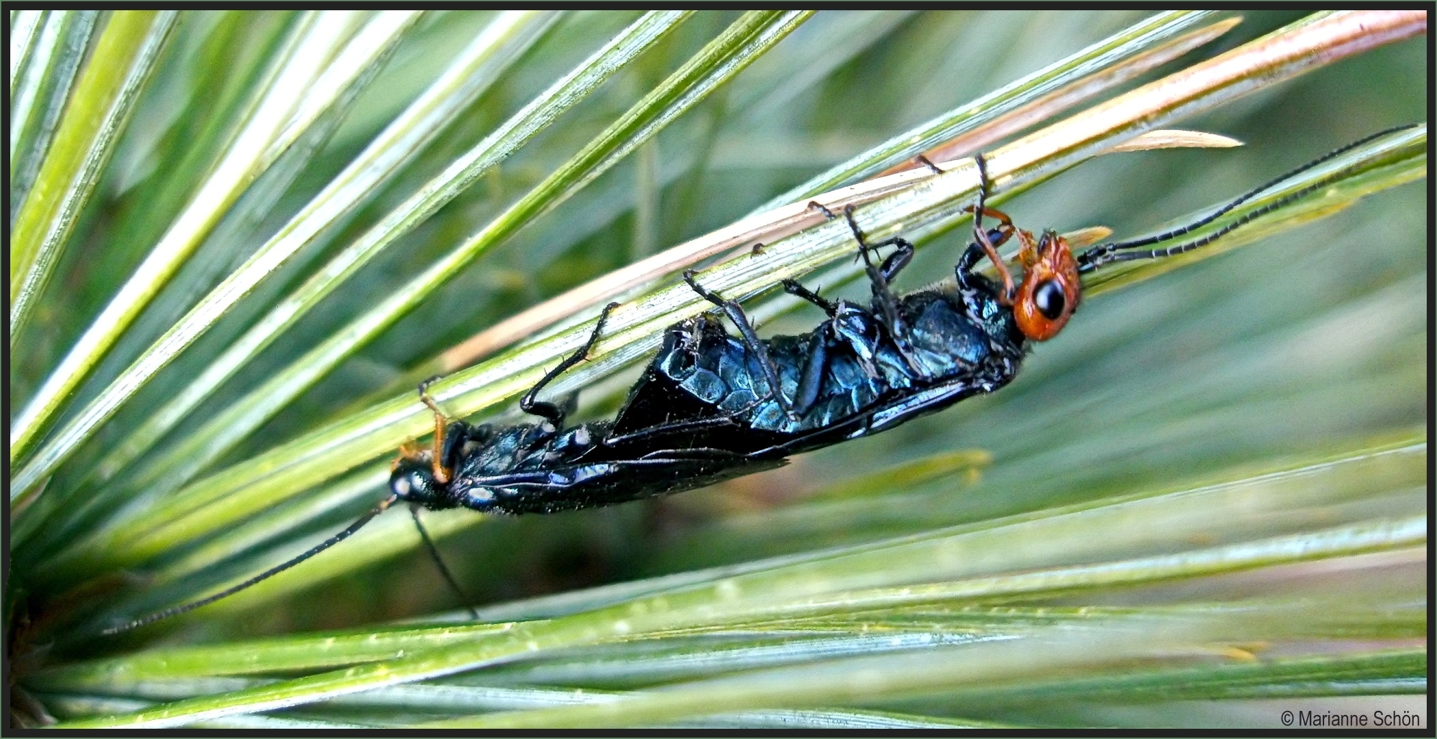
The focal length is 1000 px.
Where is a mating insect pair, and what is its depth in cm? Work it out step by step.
Position in the image: (774, 378)
Opposite edges: (111, 630), (1409, 126)
Size in the image = √((1409 - 111)² + (630 - 126)²) = 1392 px
Real size ≈ 3.8 cm
Distance = focal length × real size / size in the image = 1000 × 3.8 / 1392 = 2.7 cm
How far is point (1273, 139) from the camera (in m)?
0.033
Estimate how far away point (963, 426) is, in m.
0.032
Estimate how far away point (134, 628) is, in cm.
2.5
